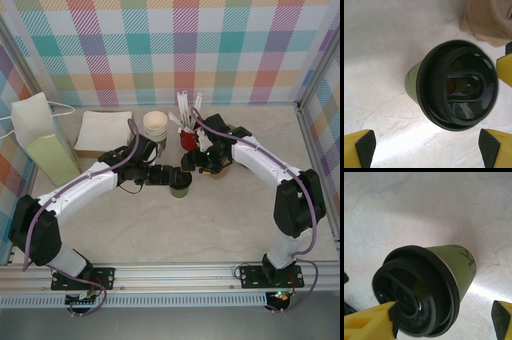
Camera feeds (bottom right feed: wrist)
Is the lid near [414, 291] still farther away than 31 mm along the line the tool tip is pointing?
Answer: nope
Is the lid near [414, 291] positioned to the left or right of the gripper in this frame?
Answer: left
